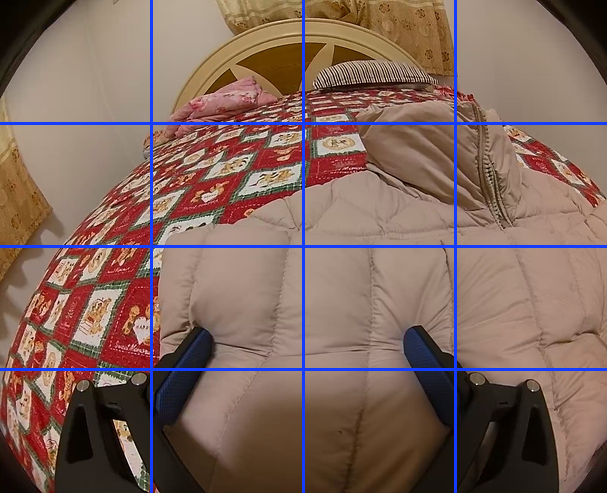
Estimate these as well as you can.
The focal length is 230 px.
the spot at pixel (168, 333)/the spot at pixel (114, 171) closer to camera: The spot at pixel (168, 333).
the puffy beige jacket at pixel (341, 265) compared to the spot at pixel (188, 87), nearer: The puffy beige jacket at pixel (341, 265).
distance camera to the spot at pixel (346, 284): 4.2 in.
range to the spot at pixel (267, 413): 2.9 in.
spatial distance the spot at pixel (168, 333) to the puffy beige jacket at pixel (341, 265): 3.7 in.
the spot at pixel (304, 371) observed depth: 3.4 in.
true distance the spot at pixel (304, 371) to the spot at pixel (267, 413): 0.9 in.
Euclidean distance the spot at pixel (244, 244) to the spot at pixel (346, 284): 2.1 in.
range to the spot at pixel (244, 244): 4.5 in.
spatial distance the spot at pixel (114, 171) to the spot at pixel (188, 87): 34.9 in.
